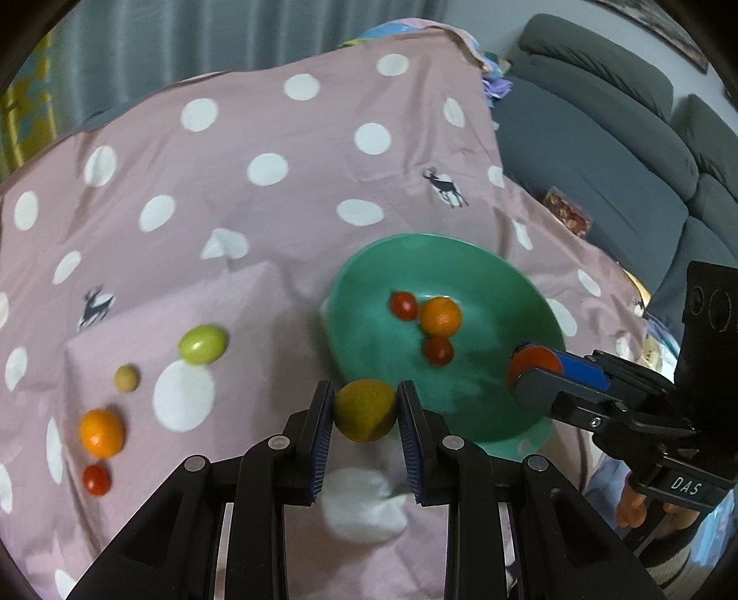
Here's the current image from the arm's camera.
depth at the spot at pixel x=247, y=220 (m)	0.359
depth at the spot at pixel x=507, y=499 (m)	0.062
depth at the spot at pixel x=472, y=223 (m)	0.458
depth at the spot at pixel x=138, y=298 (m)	0.257
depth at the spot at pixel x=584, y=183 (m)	0.468
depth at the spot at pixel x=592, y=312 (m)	0.384
